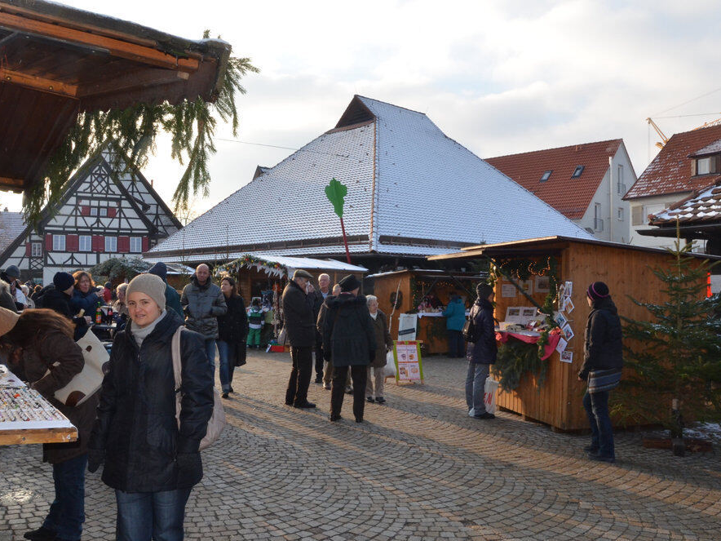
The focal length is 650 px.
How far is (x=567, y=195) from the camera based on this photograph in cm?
4295

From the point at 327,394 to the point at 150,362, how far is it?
7497 millimetres

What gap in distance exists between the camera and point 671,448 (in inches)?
287

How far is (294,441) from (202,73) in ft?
14.6

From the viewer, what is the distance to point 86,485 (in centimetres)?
547

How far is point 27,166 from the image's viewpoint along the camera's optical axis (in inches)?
239

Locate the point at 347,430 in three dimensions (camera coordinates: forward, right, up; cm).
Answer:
(778, -16, -191)

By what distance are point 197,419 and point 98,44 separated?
2.12 meters

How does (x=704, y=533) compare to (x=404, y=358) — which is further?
(x=404, y=358)

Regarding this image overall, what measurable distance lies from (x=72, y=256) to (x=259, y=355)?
24427 mm

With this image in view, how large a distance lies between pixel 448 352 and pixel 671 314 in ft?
33.7

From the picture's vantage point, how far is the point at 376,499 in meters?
5.29

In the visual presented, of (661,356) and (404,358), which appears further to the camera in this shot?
(404,358)

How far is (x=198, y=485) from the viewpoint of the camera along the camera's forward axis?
5.49 metres

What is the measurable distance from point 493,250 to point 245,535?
5.43m

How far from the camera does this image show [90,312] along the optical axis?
8.42 m

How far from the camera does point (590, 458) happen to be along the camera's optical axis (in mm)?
6730

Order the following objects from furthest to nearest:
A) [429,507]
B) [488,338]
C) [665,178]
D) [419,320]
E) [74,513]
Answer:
[665,178], [419,320], [488,338], [429,507], [74,513]

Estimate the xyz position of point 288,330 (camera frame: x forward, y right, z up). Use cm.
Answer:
(890, -99, -82)

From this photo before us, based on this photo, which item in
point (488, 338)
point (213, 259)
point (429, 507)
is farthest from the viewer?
point (213, 259)

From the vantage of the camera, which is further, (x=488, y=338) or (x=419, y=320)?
(x=419, y=320)

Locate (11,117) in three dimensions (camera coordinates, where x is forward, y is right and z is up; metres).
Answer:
(5.25, -2.85, 1.25)

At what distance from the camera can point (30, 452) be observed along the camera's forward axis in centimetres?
648
